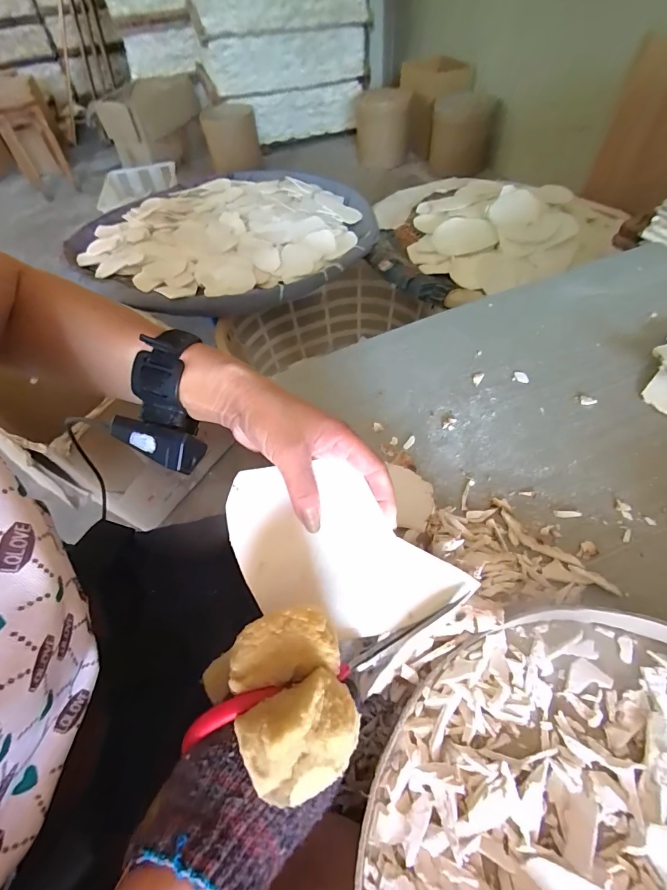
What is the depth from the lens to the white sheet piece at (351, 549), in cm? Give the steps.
Edge pixels: (239, 472), (407, 627)
True size across the line of sight ≈ 16.0 cm
Size in pixels = √((407 − 239)² + (627 − 472)²) = 229 px
Focal length ≈ 390 px
Distance from the camera = focal length × true size / size in pixels = 390 × 16.0 / 229 = 27.2 cm
